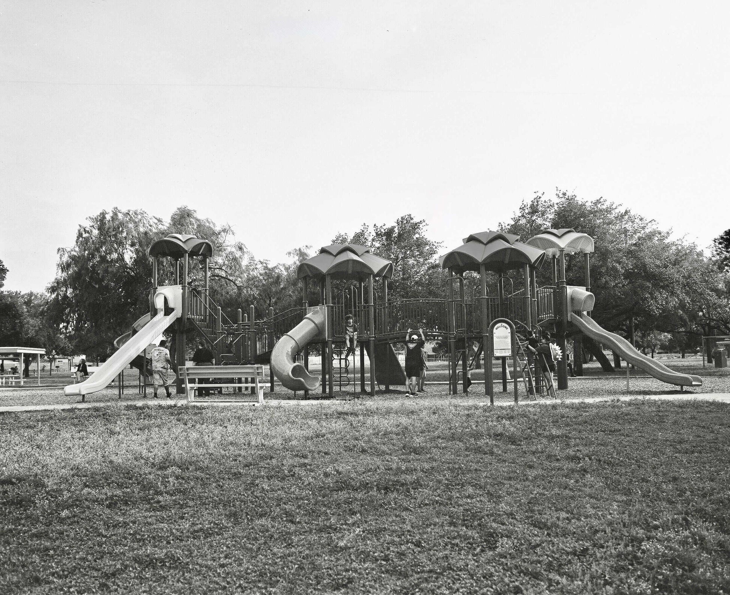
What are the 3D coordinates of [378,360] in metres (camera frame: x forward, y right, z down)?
(21.06, 0.42, 1.93)

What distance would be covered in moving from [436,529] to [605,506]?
1689 millimetres

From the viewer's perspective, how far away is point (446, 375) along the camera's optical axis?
3453 cm

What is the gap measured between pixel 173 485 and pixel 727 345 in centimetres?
4496

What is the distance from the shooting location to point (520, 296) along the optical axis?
68.8 feet

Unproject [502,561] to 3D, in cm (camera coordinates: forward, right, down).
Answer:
(520, 104, 201)

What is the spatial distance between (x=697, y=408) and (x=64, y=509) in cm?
1028

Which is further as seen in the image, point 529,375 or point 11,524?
point 529,375

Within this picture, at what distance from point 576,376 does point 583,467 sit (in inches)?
932

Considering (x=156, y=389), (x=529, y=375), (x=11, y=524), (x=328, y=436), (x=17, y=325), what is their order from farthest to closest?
(x=17, y=325) → (x=156, y=389) → (x=529, y=375) → (x=328, y=436) → (x=11, y=524)

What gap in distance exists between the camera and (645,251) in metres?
30.5

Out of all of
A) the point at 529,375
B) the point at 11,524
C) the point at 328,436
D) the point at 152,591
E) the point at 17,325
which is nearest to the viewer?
the point at 152,591

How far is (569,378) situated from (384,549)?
2447 cm

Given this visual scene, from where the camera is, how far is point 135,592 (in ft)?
16.0

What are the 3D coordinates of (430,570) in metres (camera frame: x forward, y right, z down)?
(5.07, 0.48, 2.02)

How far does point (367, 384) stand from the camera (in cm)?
2497

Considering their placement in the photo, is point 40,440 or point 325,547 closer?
point 325,547

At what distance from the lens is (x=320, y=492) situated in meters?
6.81

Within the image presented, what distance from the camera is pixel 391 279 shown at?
1406 inches

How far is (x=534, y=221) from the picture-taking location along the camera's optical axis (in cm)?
3416

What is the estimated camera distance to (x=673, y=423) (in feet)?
33.5

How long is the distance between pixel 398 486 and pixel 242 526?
169 cm

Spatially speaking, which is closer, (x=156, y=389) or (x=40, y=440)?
(x=40, y=440)
